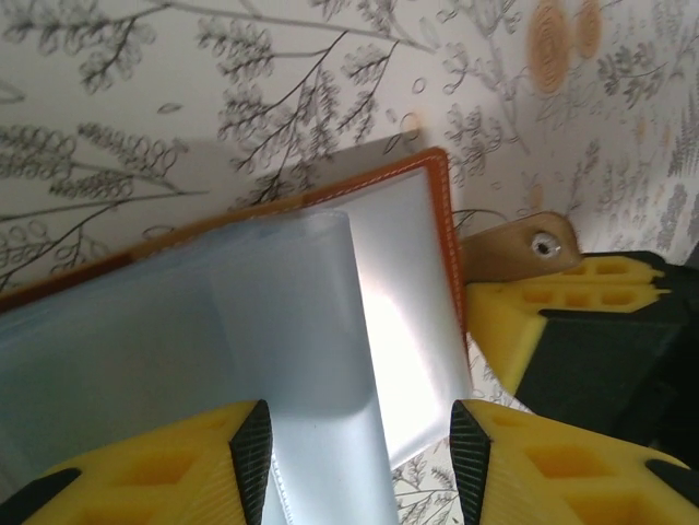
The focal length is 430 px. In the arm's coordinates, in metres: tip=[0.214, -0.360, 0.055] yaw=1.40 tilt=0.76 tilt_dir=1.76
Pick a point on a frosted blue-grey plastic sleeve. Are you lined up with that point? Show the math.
Frosted blue-grey plastic sleeve: pixel (274, 329)
Where the gripper would land if lowered straight down: (320, 394)
Offset right in the picture: about -0.009 m
Offset up in the picture: about 0.019 m
Picture right, in the arm's axes = (cos(yaw), sin(yaw)) = (cos(1.40), sin(1.40)) = (0.170, 0.985)
Picture up, in the arm's axes = (-sin(yaw), cos(yaw)) = (-0.985, 0.170)
Move = offset right * picture right + offset up * picture up = -0.009 * (0.170, 0.985) + 0.019 * (-0.985, 0.170) = (-0.020, -0.006) m
Goal = tip + move = (0.214, -0.360) + (-0.020, -0.006) = (0.194, -0.366) m
Length of the move = sqrt((-0.020)^2 + (-0.006)^2) = 0.021 m
Lined up (within 0.02 m)? 0.021 >= 0.02, so no
